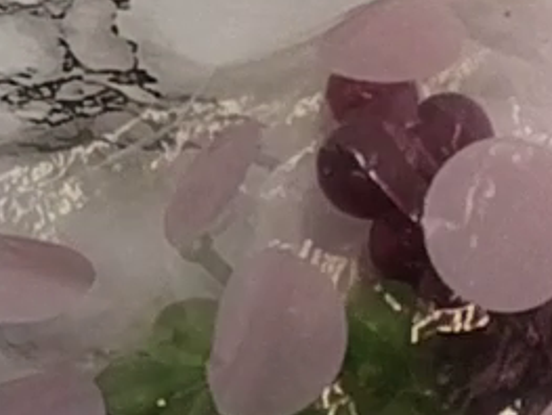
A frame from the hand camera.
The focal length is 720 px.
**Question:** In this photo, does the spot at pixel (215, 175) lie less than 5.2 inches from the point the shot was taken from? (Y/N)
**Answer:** N.

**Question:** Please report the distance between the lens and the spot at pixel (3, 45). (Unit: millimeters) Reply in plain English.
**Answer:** The distance from the camera to the spot at pixel (3, 45) is 176 millimeters.

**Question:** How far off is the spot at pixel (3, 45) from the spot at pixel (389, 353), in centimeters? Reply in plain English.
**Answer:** Between the spot at pixel (389, 353) and the spot at pixel (3, 45), the distance is 13.2 centimeters.

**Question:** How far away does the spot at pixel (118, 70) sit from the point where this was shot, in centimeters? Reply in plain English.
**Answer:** The range from the camera to the spot at pixel (118, 70) is 17.5 centimeters.

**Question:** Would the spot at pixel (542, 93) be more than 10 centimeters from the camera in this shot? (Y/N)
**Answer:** Y.

